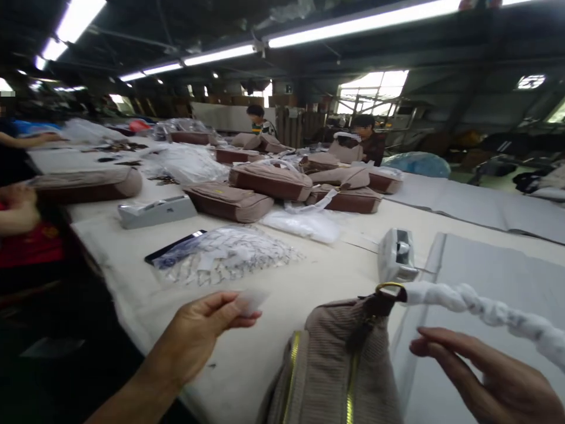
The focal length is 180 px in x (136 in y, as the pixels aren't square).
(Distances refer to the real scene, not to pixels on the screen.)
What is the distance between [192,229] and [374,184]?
876mm

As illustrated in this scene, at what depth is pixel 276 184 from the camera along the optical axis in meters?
0.749

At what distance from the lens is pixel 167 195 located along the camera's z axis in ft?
3.241

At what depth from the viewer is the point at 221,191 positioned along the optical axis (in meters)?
0.706

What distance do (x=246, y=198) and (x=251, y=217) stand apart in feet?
0.297

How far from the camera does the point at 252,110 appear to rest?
2158 millimetres

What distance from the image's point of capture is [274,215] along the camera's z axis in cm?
72.2

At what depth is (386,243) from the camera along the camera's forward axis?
0.503 m

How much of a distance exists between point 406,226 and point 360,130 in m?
1.457

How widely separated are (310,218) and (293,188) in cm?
17.3

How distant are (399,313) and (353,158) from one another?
1506 mm

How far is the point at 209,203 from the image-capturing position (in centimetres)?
77.1

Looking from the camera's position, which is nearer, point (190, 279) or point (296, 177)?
point (190, 279)

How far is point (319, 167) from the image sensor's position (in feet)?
2.985

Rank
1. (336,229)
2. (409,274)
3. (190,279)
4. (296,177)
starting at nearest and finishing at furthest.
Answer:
1. (409,274)
2. (190,279)
3. (336,229)
4. (296,177)

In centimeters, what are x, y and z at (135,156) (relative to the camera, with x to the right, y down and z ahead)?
(-113.8, -57.2, 159.2)

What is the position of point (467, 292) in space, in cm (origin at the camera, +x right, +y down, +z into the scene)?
(18.8, 10.9, 16.6)

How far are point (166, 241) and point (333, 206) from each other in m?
0.588

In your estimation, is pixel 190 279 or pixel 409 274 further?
pixel 190 279

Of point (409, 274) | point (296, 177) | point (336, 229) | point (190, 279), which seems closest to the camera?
point (409, 274)

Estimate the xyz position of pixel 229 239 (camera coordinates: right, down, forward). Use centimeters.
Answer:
(-13.6, 9.5, 50.3)

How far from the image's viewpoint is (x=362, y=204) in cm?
73.7
